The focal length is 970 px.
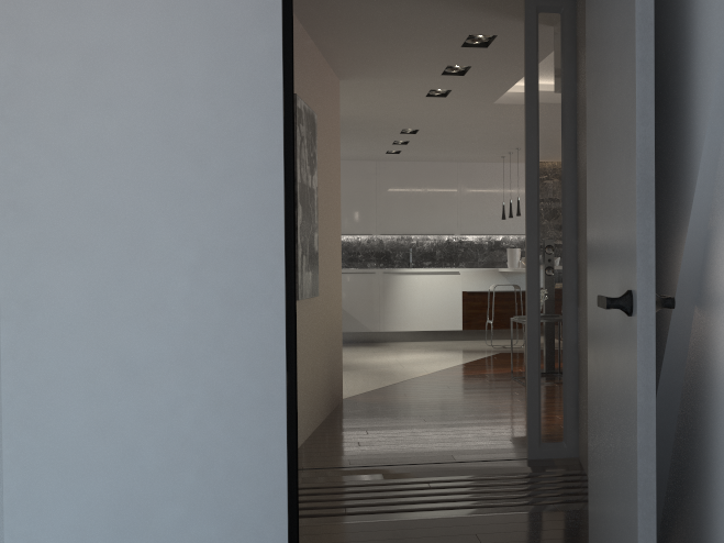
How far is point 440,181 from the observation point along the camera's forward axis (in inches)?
535

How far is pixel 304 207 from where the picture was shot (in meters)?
5.80

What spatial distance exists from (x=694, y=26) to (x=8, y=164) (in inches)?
73.5

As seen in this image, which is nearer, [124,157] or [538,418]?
[124,157]

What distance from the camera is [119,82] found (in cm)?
283

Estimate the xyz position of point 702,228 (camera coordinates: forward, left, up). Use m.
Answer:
(2.10, -0.77, 0.10)

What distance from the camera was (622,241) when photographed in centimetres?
223

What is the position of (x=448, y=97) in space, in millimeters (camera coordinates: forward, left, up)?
(8348, -754, 1505)

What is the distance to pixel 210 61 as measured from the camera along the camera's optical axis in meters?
2.84

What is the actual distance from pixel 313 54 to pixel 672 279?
177 inches

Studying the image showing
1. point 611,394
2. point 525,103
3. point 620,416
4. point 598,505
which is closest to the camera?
point 620,416

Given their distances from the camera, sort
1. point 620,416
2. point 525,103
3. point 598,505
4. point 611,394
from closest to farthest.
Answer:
1. point 620,416
2. point 611,394
3. point 598,505
4. point 525,103

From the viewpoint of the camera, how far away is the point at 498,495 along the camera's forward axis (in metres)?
4.36

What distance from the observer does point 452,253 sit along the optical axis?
13929 mm

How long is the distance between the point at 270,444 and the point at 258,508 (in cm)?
19

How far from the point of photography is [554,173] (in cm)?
514

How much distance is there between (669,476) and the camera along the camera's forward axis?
257 centimetres

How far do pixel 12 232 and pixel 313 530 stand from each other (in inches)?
68.6

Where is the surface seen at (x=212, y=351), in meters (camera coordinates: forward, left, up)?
(2.85, 0.42, -0.23)

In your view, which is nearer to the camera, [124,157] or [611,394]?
[611,394]

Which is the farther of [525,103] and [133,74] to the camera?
[525,103]

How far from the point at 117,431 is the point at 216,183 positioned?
0.75 meters

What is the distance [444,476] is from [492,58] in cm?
324
